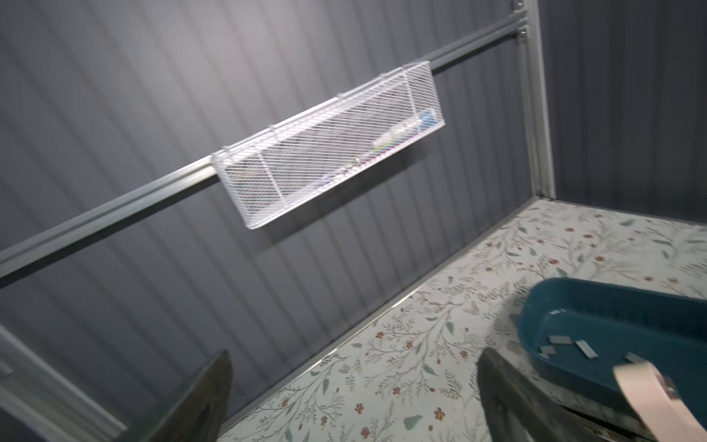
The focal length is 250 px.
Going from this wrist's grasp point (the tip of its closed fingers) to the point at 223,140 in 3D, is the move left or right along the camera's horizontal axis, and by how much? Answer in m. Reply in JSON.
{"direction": "left", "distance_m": 0.233}

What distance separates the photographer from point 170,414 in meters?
0.065

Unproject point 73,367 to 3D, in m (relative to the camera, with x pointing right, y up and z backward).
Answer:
(-0.500, -0.244, -0.441)

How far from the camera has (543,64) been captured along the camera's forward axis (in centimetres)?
63.6

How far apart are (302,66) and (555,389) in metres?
0.645

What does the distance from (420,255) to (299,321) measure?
0.352m

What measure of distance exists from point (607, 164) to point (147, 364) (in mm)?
1118

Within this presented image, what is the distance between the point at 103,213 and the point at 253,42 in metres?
0.356

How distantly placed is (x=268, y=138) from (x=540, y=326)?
54.0 centimetres

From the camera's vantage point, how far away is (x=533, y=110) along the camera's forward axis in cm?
69.1

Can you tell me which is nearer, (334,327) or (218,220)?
(218,220)

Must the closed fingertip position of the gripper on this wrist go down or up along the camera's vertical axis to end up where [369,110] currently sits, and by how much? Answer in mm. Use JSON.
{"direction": "up", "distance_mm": 228}

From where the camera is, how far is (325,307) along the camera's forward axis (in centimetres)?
60.6

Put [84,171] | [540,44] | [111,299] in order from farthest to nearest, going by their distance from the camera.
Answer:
[540,44] → [111,299] → [84,171]

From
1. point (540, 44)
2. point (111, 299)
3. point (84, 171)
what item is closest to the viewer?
point (84, 171)

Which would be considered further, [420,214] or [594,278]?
[420,214]

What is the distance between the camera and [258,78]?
44.4 cm

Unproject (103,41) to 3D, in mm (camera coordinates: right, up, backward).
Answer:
(-365, 245, -362)

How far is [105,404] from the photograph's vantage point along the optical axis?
0.473 meters

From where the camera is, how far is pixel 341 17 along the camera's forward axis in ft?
1.546

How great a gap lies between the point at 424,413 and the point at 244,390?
0.413m

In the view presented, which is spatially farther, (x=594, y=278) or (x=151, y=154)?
(x=594, y=278)

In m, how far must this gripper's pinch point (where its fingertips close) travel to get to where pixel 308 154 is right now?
0.349

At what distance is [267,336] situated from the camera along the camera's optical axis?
1.860ft

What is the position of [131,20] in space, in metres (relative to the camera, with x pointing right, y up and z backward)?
(-0.330, 0.279, -0.368)

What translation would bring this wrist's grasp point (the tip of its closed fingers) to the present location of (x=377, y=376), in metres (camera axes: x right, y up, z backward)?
(0.047, -0.236, -0.396)

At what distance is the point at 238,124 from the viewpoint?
17.61 inches
